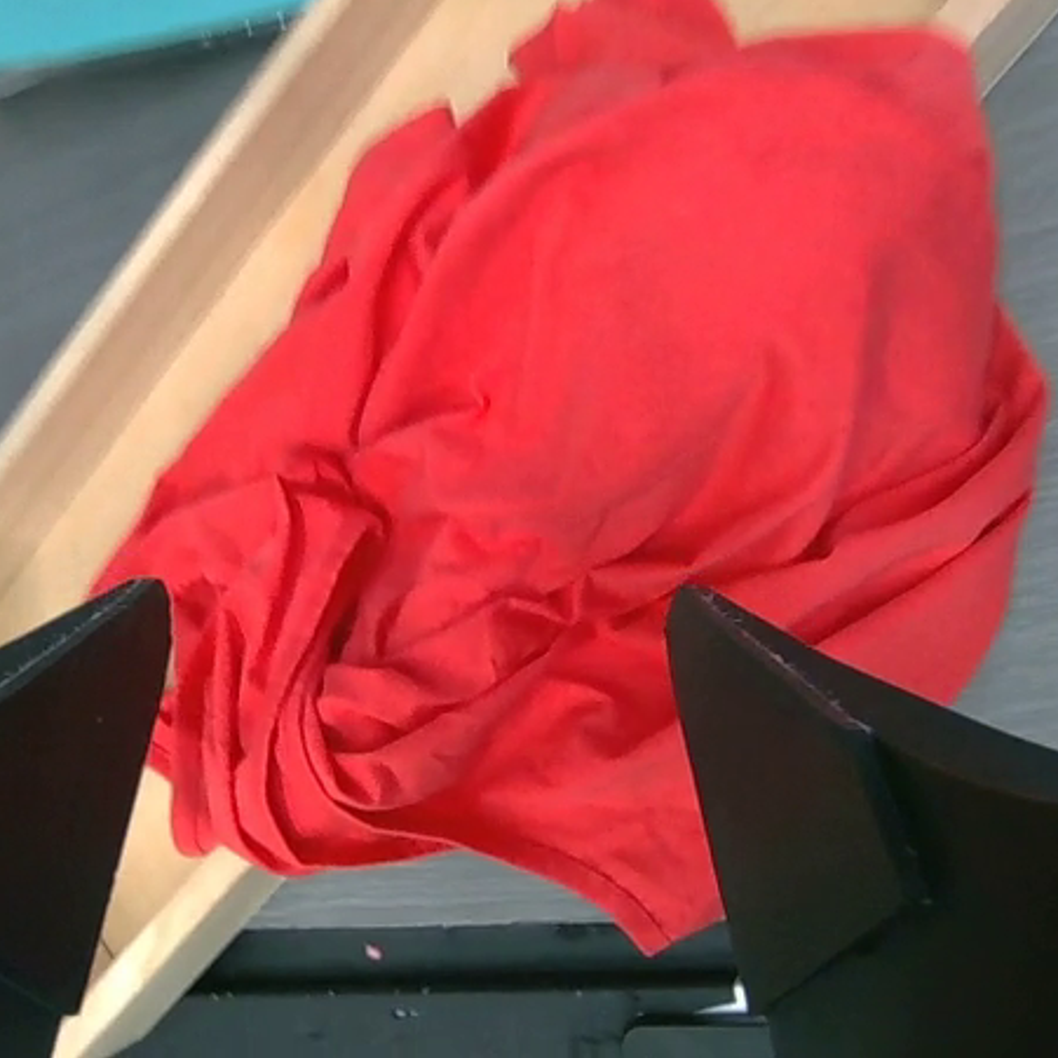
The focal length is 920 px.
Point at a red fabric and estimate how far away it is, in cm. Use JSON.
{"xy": [643, 329], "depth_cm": 27.7}
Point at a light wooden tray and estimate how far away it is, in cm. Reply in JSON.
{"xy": [414, 24], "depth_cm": 41.9}
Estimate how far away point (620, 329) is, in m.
0.282
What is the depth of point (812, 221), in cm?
26.0
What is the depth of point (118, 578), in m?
0.432
